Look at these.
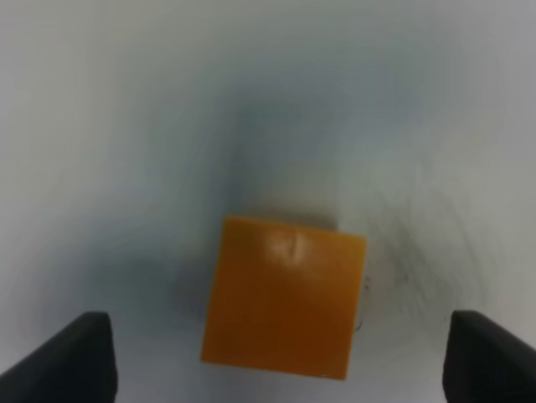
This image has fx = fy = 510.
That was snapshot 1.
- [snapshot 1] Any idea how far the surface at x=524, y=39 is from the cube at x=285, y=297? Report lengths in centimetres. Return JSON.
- {"result_cm": 11.3}
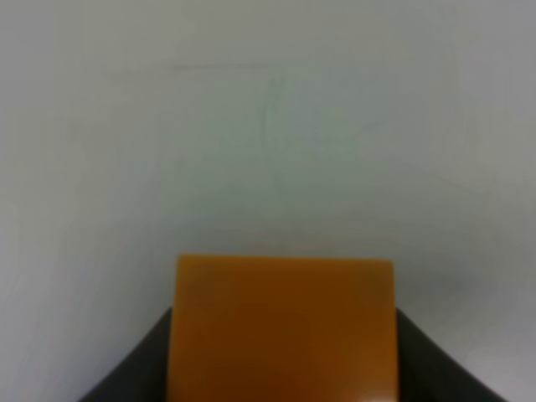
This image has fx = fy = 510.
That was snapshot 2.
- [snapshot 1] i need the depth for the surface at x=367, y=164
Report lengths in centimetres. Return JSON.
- {"result_cm": 16.3}
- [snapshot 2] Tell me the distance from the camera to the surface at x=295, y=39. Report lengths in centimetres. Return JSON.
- {"result_cm": 14.2}
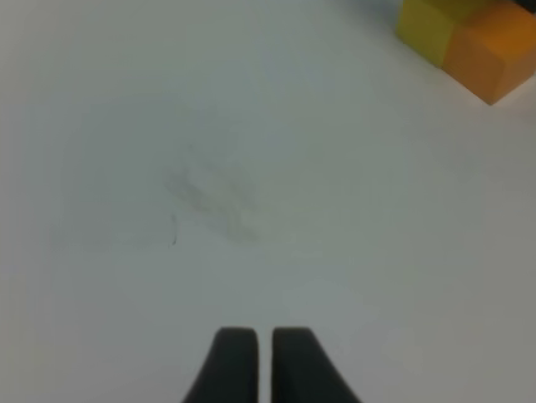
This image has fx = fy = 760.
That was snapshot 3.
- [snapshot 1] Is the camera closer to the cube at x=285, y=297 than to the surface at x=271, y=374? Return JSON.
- {"result": true}
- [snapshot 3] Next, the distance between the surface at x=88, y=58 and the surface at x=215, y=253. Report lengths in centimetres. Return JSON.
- {"result_cm": 14.9}
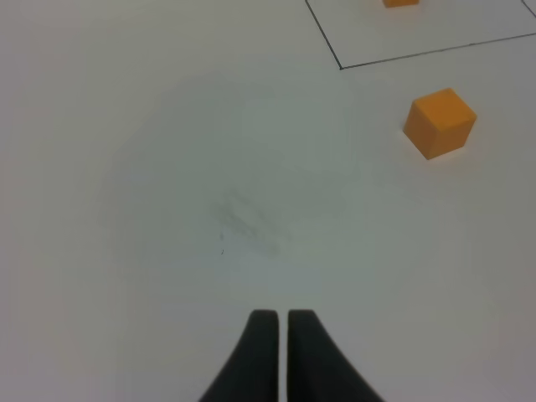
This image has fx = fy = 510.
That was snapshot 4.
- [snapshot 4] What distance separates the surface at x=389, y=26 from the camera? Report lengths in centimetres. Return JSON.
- {"result_cm": 52.1}
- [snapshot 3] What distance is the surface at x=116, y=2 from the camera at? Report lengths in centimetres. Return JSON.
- {"result_cm": 45.9}
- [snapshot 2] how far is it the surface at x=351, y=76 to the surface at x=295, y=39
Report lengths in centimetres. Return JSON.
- {"result_cm": 1.9}
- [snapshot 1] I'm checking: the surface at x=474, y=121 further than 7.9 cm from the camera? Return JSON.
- {"result": true}
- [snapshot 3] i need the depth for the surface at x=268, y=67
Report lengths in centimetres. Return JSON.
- {"result_cm": 43.1}
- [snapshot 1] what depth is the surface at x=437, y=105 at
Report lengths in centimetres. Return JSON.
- {"result_cm": 16.4}
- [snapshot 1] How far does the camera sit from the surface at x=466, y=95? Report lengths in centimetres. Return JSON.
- {"result_cm": 16.4}
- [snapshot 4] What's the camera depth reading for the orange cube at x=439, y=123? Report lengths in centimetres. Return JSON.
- {"result_cm": 39.5}
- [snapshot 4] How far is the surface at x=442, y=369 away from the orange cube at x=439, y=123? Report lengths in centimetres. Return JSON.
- {"result_cm": 18.3}
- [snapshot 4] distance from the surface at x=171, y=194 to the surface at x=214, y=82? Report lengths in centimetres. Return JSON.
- {"result_cm": 13.0}
